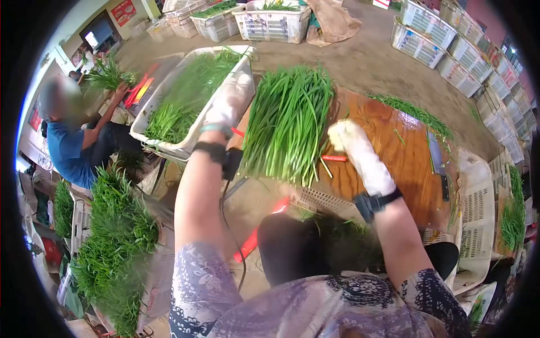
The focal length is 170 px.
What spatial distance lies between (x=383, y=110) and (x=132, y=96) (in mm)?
1289

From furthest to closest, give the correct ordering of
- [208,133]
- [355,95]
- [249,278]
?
[249,278] → [355,95] → [208,133]

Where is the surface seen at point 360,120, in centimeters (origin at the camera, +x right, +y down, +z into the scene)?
(26.4, -16.2, 51.4)

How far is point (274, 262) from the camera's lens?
0.440 metres

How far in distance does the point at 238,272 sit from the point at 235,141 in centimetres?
60.7

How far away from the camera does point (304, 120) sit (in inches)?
17.09

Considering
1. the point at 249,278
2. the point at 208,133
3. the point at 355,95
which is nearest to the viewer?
the point at 208,133

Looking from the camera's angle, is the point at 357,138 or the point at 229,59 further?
the point at 229,59

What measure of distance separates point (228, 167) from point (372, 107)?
0.522 m

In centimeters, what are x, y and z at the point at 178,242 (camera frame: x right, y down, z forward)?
(-15.7, 11.2, 21.4)

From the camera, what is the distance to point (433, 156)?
17.98 inches

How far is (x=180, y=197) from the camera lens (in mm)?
250

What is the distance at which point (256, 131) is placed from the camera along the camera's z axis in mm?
449

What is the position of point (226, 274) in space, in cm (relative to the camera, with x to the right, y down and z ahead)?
(-7.5, 14.5, 19.9)

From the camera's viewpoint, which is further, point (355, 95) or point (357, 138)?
point (355, 95)

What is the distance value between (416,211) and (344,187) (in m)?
0.271

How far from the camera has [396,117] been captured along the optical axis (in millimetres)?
513

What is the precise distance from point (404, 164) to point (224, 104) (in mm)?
543

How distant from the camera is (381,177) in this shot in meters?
0.282

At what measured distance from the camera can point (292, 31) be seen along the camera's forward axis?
44.57 inches

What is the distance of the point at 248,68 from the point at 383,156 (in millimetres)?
761

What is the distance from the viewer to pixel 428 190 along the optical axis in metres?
0.424

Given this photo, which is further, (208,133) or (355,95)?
(355,95)
